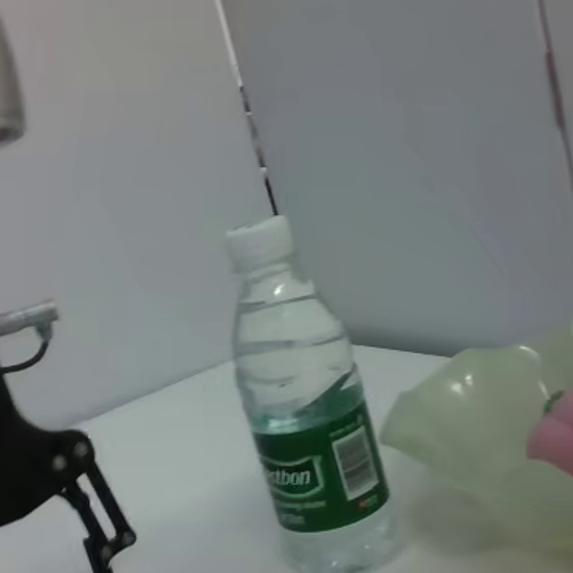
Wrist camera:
What's the biggest dimension of the bottle near (x=310, y=442)?
A: 2.8 inches
B: 6.9 inches
C: 4.4 inches
D: 1.8 inches
B

Does a 3 inches opening suffice to grasp the bottle near (x=310, y=442) across its width?
A: Yes
B: No
A

Please tell me the depth of the bottle near (x=310, y=442) as seen from the camera.
A: 34.0 inches
B: 17.5 inches
C: 9.0 inches
B

